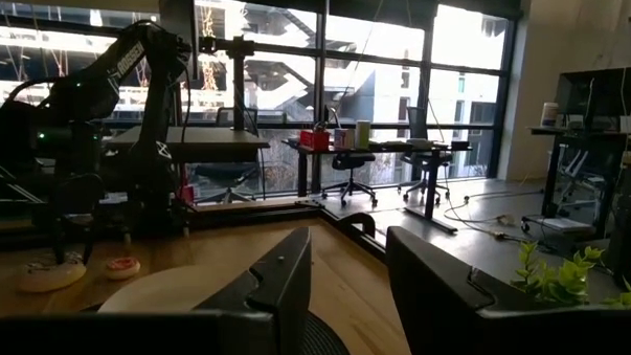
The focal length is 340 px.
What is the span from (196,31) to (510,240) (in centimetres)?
319.5

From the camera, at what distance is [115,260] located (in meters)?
0.550

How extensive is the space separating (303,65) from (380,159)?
5.017ft

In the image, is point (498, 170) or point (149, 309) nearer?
point (149, 309)

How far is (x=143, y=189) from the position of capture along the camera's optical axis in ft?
2.255

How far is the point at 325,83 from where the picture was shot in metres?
3.924

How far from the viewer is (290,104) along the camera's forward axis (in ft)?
12.397

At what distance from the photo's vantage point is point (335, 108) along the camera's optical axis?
401.7cm

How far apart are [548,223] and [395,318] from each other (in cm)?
344.2

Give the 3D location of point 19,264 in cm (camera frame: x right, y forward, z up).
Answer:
(-48.6, 55.8, -14.3)

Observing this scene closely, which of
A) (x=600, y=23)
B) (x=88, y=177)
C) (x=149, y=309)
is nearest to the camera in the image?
(x=149, y=309)

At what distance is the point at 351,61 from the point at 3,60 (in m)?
3.264

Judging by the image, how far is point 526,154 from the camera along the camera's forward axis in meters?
4.869

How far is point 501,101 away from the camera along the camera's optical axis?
490.8 centimetres

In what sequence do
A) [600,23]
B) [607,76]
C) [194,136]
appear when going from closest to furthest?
[194,136], [607,76], [600,23]

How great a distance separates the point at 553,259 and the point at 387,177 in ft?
6.879

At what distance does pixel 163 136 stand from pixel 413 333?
70.5 cm

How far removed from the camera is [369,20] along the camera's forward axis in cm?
394.9

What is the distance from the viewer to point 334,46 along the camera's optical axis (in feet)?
12.719

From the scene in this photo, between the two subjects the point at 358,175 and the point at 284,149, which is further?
the point at 358,175

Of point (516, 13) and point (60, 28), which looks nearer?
point (60, 28)

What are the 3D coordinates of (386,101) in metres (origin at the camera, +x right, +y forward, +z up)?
(0.902, 4.270, 0.965)

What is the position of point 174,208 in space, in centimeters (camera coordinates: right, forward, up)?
(-30.0, 72.4, -6.7)
